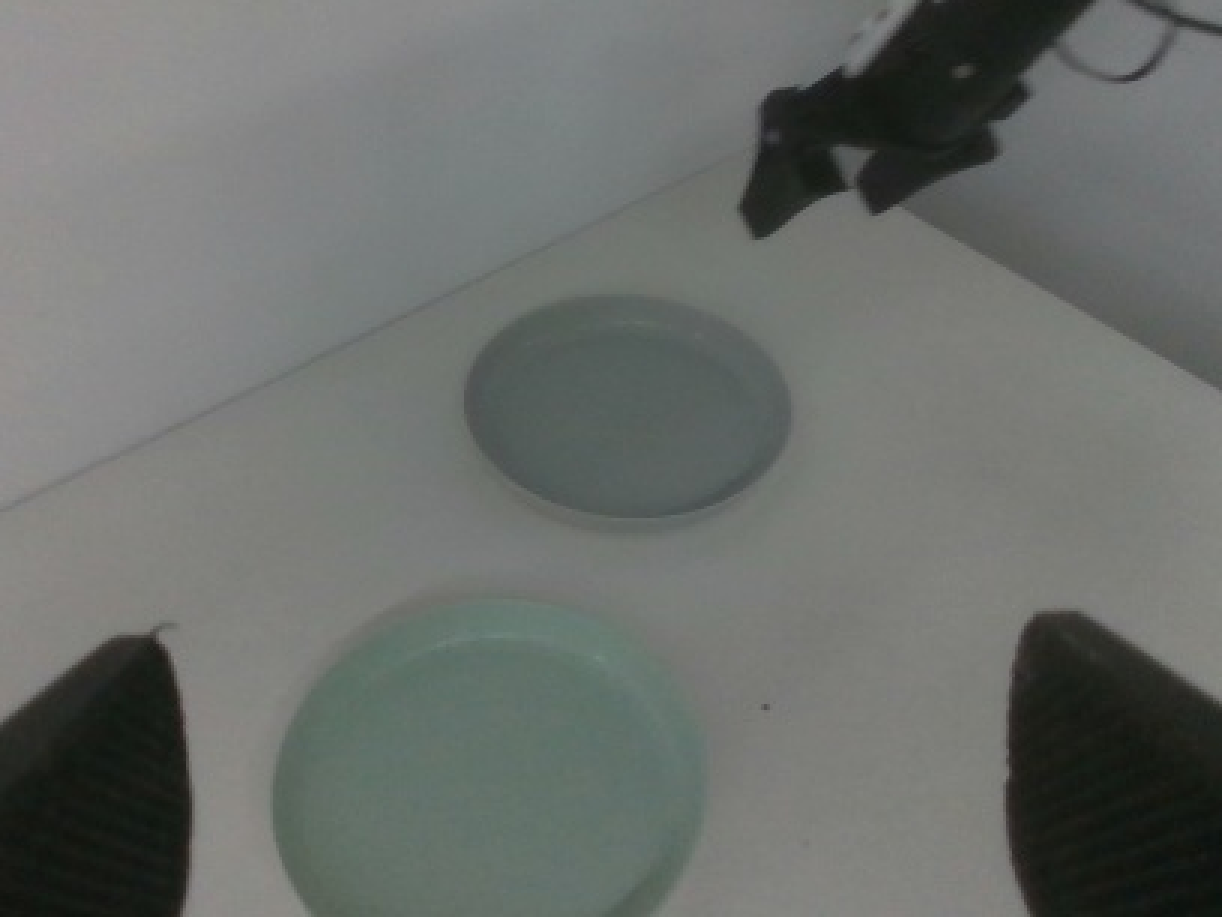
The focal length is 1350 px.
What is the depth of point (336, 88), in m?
0.710
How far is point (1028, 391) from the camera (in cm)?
78.6
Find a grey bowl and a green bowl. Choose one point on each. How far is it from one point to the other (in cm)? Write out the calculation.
Grey bowl: at (627, 409), depth ≈ 77.2 cm
Green bowl: at (486, 765), depth ≈ 60.9 cm
Gap in the image plane ≈ 17.2 cm
Depth gap = 77.2 − 60.9 = 16.3 cm
Total distance = √(gap in the image plane² + depth gap²) = √(17.2² + 16.3²) = 23.7 cm
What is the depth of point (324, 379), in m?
0.796
